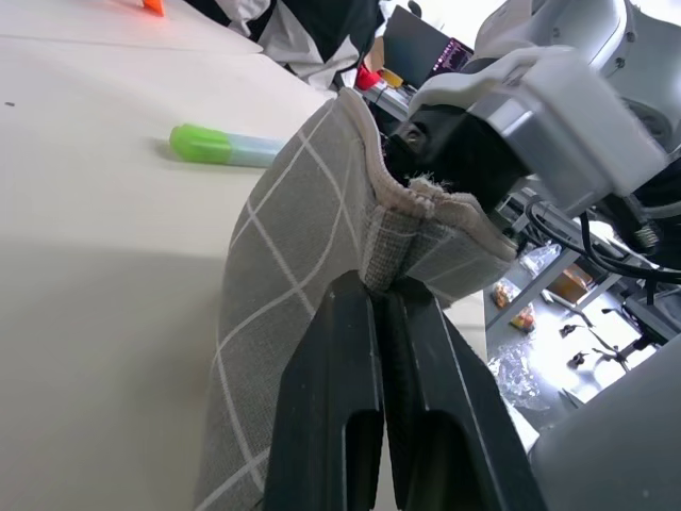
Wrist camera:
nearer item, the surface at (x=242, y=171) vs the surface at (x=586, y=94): the surface at (x=586, y=94)
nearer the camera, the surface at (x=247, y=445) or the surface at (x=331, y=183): the surface at (x=247, y=445)
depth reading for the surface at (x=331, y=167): 5 inches
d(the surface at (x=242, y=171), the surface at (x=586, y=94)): 10 inches
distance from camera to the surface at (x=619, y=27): 7 inches
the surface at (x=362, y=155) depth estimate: 4 inches
